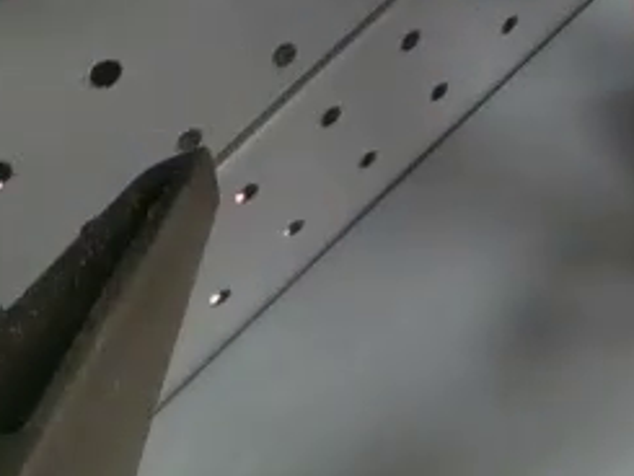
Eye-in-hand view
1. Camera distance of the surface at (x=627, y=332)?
18.5 cm
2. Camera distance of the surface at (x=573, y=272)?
19.5 cm
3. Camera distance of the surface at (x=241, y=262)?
21.0 cm
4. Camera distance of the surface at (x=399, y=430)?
19.7 cm
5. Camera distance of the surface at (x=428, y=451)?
19.3 cm
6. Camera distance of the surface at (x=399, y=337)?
20.5 cm
